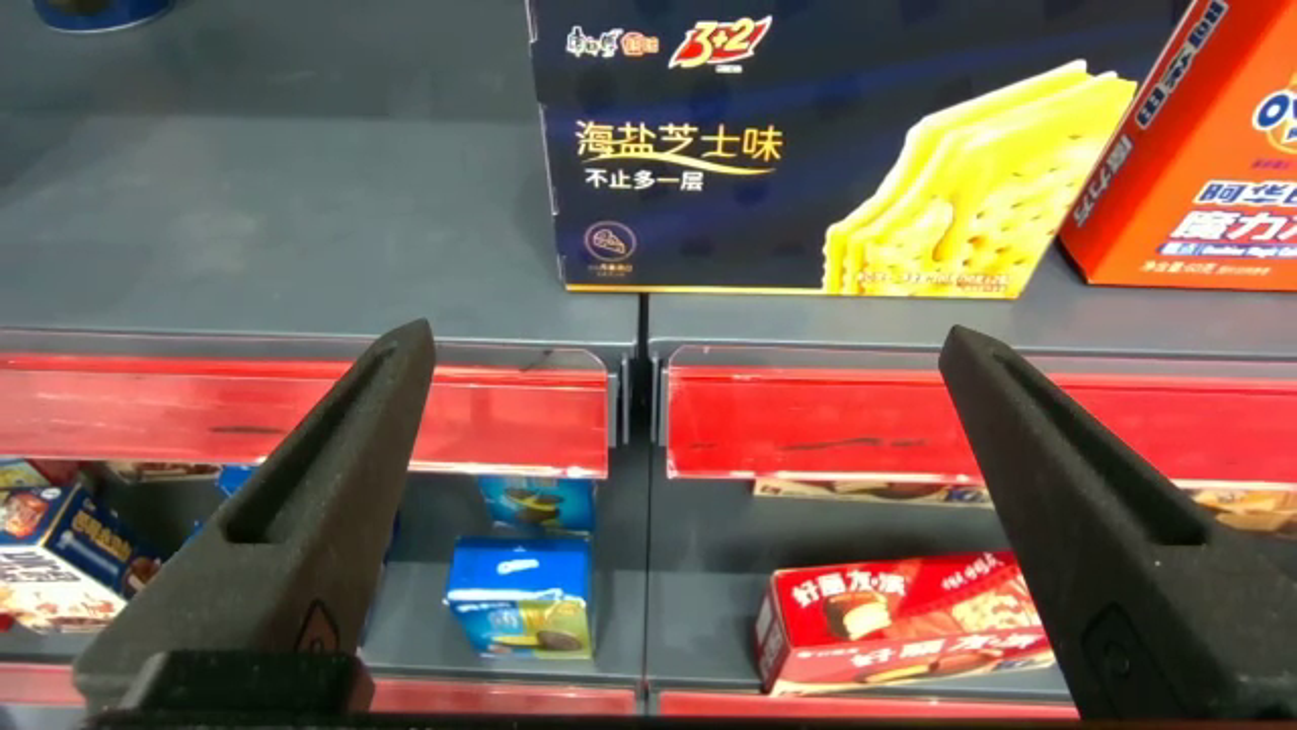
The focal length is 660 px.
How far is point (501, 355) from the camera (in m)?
0.22
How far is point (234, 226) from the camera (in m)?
0.26
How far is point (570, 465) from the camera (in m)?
0.23
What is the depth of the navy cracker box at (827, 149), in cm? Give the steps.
Physical size ≈ 15.6 cm
Edge pixels: (548, 149), (1103, 149)
Size in pixels = 1103 - 548 = 555 px
Depth = focal length * physical size / size in pixels = 660 * 15.6 / 555 = 18.6 cm
